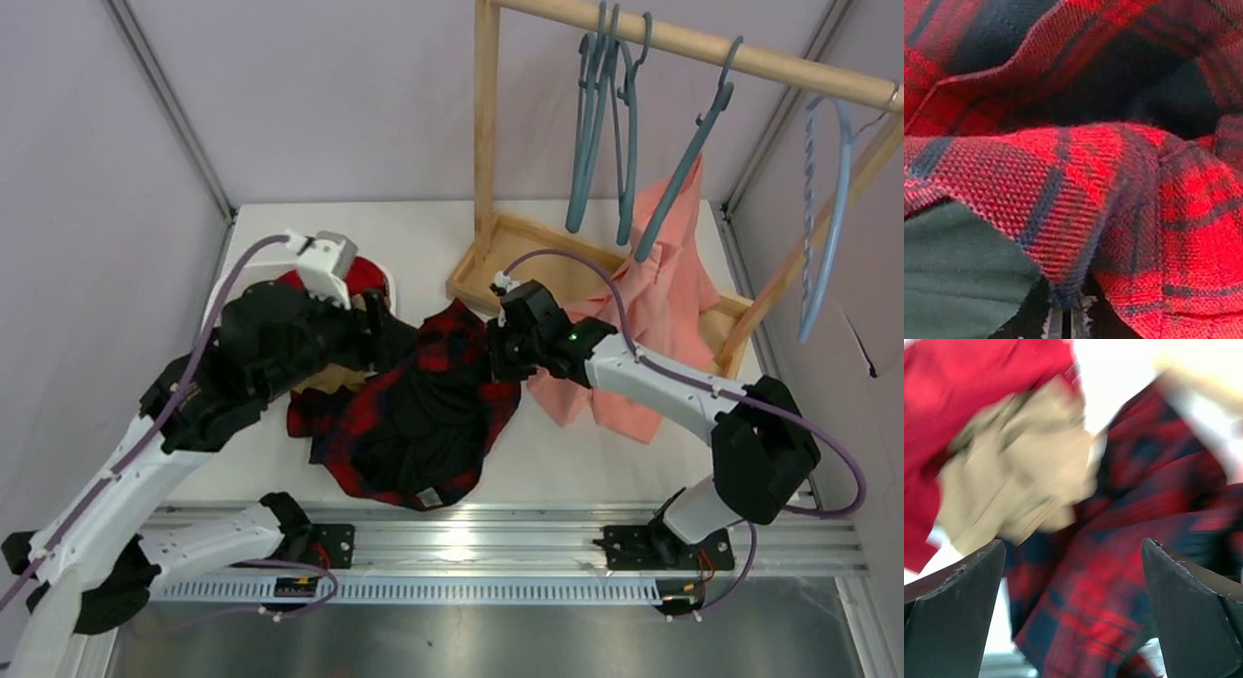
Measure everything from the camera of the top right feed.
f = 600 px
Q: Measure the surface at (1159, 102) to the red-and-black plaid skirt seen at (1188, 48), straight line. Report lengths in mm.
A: Just about 20mm.
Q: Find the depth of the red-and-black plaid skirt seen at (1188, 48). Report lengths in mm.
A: Close to 202mm.
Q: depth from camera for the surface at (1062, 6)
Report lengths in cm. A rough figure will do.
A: Around 19cm.
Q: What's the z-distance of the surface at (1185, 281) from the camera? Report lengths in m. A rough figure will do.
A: Close to 0.16m.
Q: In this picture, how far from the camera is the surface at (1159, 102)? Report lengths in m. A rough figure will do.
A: Approximately 0.21m.
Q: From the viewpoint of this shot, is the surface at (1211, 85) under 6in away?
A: No
